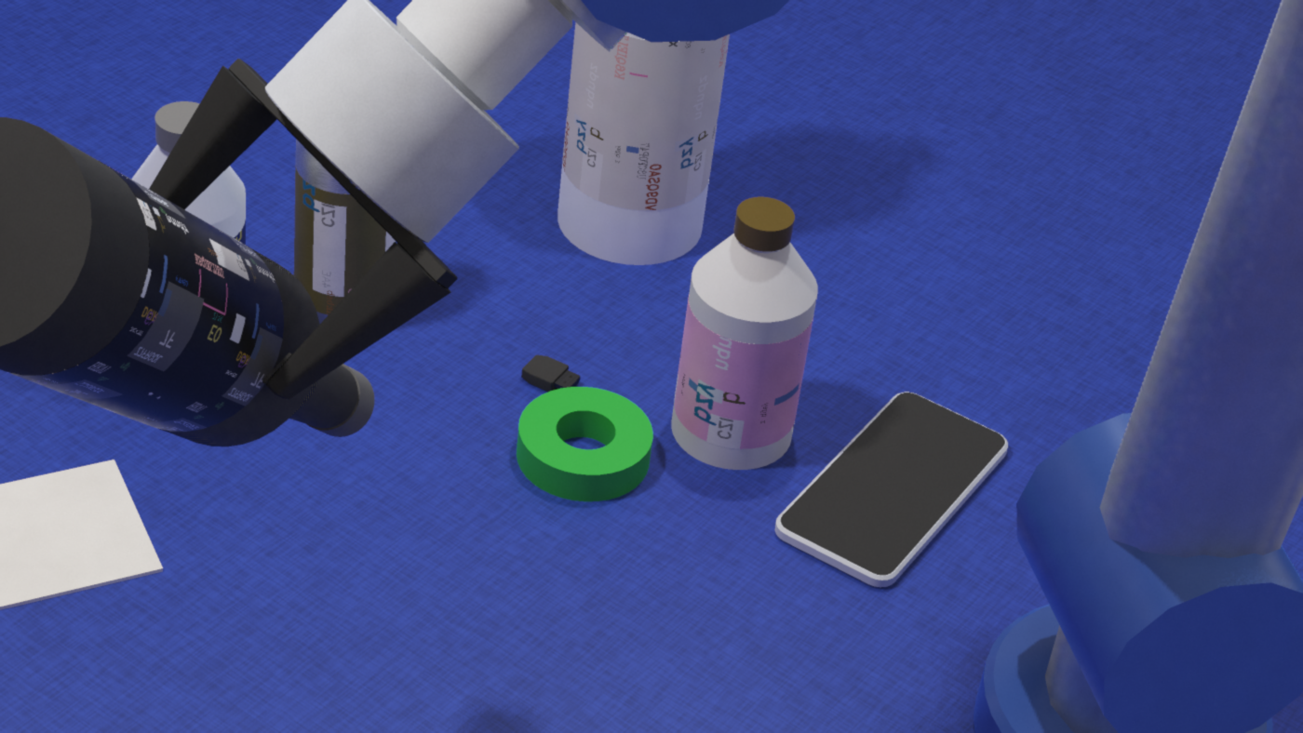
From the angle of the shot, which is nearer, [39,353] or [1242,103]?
[39,353]

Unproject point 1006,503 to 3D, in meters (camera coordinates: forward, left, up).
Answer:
(1.356, -0.191, -0.074)

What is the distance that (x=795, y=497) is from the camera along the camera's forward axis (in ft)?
4.406

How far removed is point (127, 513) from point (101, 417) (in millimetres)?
79

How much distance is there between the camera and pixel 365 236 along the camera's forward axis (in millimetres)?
1368

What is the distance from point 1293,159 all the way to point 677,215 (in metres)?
0.551

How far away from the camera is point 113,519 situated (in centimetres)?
127.4

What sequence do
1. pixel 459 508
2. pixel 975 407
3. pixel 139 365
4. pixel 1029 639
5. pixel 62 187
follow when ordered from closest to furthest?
1. pixel 62 187
2. pixel 139 365
3. pixel 1029 639
4. pixel 459 508
5. pixel 975 407

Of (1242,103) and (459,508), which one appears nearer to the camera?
(459,508)

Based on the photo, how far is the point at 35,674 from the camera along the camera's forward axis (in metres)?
1.190

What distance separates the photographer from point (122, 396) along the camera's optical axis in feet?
2.828

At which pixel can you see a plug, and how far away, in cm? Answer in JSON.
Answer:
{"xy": [548, 374], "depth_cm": 138.9}

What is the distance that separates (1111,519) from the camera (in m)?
1.119

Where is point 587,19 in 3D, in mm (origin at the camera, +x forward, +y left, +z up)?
(898, 23, 124)

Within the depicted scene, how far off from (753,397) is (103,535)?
1.120 feet

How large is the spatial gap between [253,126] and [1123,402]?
2.150 ft

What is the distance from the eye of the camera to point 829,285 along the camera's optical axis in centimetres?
149.3

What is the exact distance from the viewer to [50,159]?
790 millimetres
